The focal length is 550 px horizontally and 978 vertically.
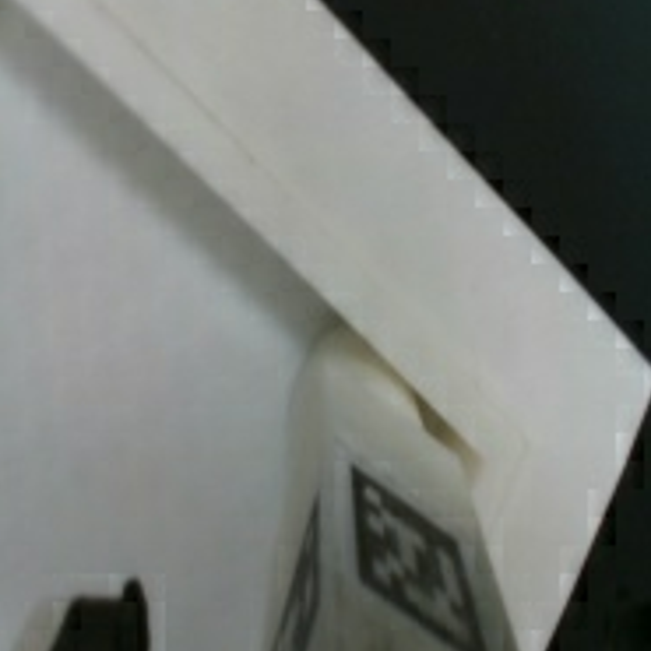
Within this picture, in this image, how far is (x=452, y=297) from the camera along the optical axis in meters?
0.11

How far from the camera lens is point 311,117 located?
0.10m

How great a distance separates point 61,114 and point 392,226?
3.02 inches

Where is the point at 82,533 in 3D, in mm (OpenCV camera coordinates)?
(-62, 30, 144)

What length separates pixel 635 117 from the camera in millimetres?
132

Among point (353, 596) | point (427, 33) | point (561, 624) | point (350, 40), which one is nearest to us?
point (353, 596)

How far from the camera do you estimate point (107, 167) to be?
0.426 ft

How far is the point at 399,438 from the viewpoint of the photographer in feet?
0.34

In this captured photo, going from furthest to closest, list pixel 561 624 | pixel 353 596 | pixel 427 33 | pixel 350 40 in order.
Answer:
pixel 561 624, pixel 427 33, pixel 350 40, pixel 353 596

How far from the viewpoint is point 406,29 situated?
12.8cm

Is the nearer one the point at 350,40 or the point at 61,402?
the point at 350,40

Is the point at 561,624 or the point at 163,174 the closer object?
the point at 163,174

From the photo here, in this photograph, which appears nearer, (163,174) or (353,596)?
(353,596)

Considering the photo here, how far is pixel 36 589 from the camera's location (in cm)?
14.7

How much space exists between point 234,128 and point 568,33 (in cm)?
7.9

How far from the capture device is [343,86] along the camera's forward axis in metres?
0.10

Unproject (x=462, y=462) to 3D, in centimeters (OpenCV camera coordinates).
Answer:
(2.9, 1.6, 11.7)

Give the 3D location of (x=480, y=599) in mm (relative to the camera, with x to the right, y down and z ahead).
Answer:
(20, 20, 71)

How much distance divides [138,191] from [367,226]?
57 millimetres

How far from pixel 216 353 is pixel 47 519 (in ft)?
0.17

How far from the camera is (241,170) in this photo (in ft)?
0.34

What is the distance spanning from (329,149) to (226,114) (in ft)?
0.06

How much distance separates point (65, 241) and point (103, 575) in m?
0.05
